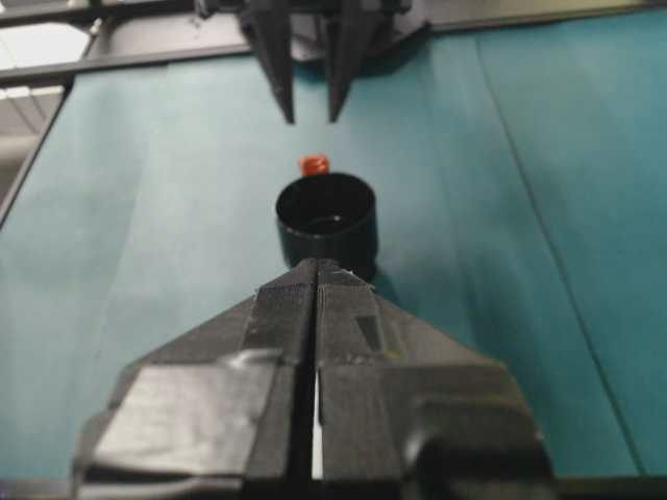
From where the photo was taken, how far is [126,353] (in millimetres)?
458

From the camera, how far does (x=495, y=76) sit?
27.20 inches

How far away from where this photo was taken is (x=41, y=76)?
2.580ft

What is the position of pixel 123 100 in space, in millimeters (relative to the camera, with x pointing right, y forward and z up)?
(-251, 728, 203)

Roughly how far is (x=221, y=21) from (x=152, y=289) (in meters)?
0.51

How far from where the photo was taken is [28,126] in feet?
2.56

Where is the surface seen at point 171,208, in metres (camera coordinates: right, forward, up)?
(-0.155, 0.574, 0.063)

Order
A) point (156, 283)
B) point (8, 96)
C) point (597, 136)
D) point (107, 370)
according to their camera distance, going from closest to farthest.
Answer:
point (107, 370)
point (156, 283)
point (597, 136)
point (8, 96)

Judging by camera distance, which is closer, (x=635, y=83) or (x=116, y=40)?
(x=635, y=83)

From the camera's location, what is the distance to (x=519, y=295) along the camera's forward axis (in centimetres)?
46.4

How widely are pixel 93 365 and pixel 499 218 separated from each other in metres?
0.33

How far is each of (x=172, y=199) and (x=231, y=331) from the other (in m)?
0.53

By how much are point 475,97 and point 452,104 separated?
0.089ft

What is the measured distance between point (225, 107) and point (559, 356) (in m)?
0.45

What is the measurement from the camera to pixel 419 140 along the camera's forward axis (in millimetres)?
616

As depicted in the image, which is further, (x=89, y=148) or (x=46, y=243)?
(x=89, y=148)

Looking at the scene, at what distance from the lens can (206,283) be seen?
50.2 centimetres

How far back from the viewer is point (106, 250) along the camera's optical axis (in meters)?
0.54

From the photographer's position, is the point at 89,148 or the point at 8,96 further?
the point at 8,96

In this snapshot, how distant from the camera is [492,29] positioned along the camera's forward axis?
771 millimetres

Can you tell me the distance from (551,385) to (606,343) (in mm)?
53

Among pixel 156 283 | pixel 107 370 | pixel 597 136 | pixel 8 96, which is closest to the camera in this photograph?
pixel 107 370

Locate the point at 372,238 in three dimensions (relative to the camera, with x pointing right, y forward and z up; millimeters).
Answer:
(17, 449, 29)
